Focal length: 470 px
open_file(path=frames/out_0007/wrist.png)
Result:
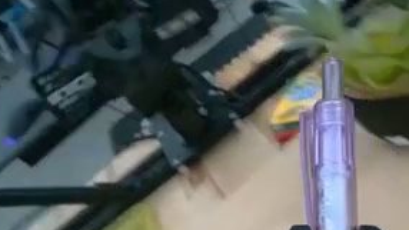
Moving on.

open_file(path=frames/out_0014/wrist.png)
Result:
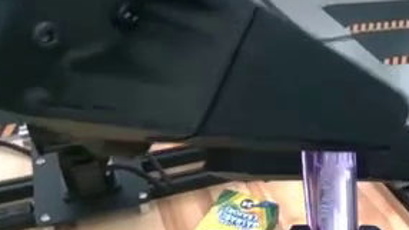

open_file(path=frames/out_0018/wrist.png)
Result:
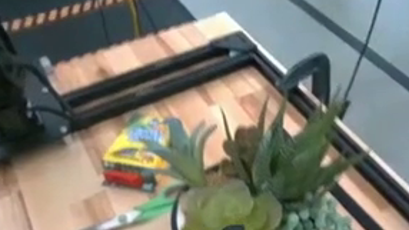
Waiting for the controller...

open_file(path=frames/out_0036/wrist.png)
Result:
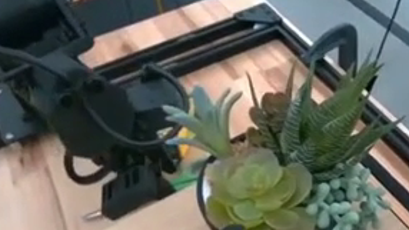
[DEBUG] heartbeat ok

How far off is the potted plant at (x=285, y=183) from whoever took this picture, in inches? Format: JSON {"answer_in": 11.1}
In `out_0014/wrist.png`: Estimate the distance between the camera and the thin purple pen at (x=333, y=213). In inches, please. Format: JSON {"answer_in": 4.0}
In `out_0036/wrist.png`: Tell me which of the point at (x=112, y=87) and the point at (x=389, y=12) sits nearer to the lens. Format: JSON {"answer": "point at (x=112, y=87)"}
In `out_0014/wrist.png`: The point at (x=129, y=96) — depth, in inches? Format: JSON {"answer_in": 4.2}
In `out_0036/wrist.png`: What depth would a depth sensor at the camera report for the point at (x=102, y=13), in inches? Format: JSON {"answer_in": 106.5}
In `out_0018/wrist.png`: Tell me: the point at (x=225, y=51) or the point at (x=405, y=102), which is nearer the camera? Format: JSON {"answer": "point at (x=225, y=51)"}
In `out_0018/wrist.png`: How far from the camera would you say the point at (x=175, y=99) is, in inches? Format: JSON {"answer_in": 30.1}
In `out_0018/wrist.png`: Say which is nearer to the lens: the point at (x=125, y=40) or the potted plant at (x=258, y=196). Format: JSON {"answer": "potted plant at (x=258, y=196)"}
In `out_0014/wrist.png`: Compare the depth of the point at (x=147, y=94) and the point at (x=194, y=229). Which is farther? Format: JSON {"answer": "point at (x=194, y=229)"}
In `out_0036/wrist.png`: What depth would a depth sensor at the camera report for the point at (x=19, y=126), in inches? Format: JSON {"answer_in": 27.6}
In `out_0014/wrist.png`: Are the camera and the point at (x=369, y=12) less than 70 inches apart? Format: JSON {"answer": false}
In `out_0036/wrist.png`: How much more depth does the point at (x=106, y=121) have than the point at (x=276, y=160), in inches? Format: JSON {"answer_in": 4.2}
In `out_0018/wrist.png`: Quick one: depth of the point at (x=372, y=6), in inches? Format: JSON {"answer_in": 105.2}
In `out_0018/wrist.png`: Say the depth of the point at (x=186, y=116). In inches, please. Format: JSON {"answer_in": 28.8}
